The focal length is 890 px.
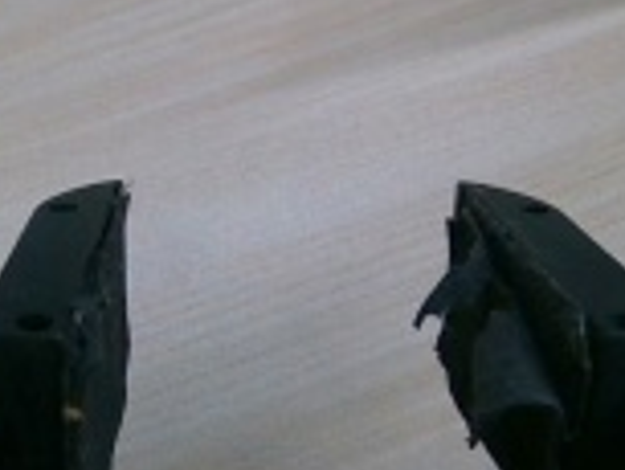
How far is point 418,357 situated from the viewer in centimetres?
15.5

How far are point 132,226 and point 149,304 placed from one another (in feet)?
0.051

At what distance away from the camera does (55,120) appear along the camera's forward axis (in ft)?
0.536

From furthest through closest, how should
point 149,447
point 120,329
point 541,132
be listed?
point 541,132 → point 149,447 → point 120,329

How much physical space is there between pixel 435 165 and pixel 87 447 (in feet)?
0.369

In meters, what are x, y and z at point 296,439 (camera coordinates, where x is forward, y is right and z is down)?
(0.143, -0.003, 0.033)

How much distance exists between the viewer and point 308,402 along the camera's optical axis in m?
0.147

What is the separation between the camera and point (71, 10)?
0.178 meters

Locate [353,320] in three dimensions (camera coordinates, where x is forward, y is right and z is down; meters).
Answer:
(0.156, 0.007, 0.015)

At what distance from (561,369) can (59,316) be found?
0.045m

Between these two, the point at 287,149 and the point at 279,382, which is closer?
the point at 279,382

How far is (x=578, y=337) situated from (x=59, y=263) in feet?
0.156

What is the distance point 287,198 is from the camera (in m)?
0.165

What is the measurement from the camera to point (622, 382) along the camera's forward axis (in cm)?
7.7

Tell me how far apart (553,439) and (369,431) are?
68mm

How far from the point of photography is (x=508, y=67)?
194mm

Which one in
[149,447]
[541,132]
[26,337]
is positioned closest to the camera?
[26,337]

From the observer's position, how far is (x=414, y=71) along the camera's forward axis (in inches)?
7.39

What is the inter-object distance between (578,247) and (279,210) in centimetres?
7.9

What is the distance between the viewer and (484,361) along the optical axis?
3.58 inches

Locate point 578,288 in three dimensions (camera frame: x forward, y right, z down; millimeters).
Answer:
(83, 24, 5)

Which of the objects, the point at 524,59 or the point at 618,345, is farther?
the point at 524,59

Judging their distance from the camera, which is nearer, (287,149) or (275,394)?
(275,394)
